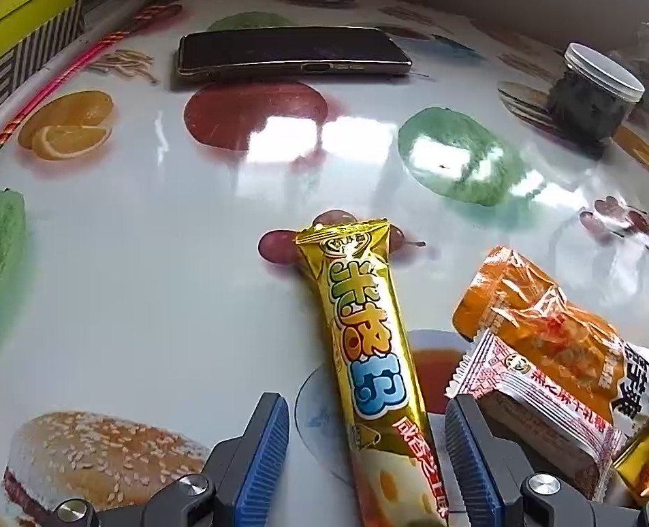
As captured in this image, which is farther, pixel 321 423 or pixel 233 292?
pixel 233 292

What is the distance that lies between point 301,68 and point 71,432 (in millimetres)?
243

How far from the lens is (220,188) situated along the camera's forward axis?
18.7cm

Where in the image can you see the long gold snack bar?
(373, 407)

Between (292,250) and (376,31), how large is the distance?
0.782ft

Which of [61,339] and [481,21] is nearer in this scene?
[61,339]

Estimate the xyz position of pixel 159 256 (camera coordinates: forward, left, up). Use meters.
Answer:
(0.161, 0.067, 0.004)

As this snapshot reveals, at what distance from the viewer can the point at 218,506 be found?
7.3 cm

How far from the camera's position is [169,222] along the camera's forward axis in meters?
0.17

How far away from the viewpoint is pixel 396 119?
0.24 metres

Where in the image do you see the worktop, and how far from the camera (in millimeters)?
(148,278), 154 millimeters

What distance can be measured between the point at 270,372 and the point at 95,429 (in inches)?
2.53

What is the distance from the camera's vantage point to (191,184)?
0.19 metres

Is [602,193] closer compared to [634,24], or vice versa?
[602,193]

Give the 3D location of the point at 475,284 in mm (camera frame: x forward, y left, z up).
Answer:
(163, -61, -8)

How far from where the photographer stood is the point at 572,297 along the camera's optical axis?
0.564 feet

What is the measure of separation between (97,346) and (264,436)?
3.04 inches

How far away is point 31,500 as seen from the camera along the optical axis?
0.10m

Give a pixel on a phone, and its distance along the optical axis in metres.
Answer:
[291, 54], 0.262 metres

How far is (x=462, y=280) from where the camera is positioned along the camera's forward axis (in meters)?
0.17
